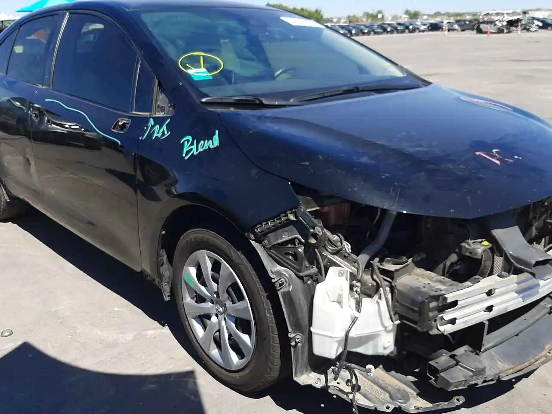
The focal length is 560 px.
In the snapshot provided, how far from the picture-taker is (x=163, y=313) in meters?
3.54

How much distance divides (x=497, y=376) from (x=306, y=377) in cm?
76

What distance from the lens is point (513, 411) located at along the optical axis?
258 centimetres

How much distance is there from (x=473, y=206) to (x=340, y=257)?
0.54 metres

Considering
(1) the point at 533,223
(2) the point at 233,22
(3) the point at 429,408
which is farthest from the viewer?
(2) the point at 233,22

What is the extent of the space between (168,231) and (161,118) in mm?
565

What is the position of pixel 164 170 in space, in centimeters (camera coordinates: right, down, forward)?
(-53, -18, 269)

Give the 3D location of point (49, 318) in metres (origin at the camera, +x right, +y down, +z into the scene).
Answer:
(-1.40, 0.69, 3.51)

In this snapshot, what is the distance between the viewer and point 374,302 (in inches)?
86.1

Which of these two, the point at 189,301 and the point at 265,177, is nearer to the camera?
the point at 265,177

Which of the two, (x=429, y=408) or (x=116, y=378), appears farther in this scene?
(x=116, y=378)

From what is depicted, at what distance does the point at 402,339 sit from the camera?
2.27 m

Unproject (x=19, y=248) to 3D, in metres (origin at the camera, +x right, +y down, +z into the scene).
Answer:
(-2.11, 0.34, 4.66)

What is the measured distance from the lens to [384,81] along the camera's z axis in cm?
343

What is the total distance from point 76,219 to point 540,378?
2.84m

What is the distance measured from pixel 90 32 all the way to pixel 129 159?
1.05 metres

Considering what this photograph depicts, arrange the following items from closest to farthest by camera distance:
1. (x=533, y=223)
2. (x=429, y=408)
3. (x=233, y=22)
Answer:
(x=429, y=408) < (x=533, y=223) < (x=233, y=22)

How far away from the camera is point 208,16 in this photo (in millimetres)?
3403

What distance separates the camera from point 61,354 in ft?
10.2

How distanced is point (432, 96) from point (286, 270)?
1.58 meters

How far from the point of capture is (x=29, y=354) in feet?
10.3

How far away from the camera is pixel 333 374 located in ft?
7.47

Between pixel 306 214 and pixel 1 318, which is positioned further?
pixel 1 318
